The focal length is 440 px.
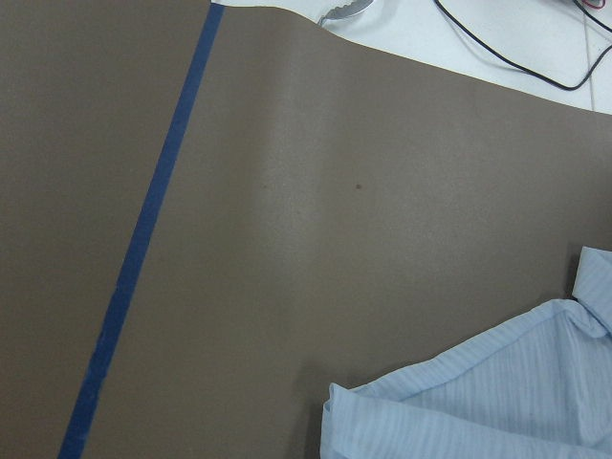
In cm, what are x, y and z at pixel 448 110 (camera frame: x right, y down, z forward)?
(10.4, -9.0, 32.7)

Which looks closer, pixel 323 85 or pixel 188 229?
pixel 188 229

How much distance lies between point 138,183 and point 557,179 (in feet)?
0.954

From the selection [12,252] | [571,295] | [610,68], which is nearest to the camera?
[12,252]

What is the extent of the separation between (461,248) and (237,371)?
16.1 cm

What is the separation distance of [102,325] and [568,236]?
0.303 metres

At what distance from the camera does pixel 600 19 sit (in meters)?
0.562

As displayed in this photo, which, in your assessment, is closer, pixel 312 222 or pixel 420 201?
pixel 312 222

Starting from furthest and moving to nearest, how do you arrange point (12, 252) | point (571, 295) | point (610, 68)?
point (610, 68) → point (571, 295) → point (12, 252)

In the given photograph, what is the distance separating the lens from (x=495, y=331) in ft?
0.895

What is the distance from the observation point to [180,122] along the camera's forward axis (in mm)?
279

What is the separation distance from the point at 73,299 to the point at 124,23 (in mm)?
186

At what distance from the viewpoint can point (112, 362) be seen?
0.225 metres

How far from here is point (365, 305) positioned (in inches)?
10.38

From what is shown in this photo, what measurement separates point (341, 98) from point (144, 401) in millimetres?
226

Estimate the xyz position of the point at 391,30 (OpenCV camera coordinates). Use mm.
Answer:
(93, -221, 485)

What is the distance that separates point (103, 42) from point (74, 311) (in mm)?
174

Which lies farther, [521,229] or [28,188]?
[521,229]

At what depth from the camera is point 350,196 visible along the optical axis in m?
0.286

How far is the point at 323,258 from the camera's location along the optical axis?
0.268 m

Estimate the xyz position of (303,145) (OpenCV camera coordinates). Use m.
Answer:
(-0.002, -0.057, 0.292)

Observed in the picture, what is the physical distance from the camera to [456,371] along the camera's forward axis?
259mm

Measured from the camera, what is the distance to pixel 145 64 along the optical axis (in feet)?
0.946
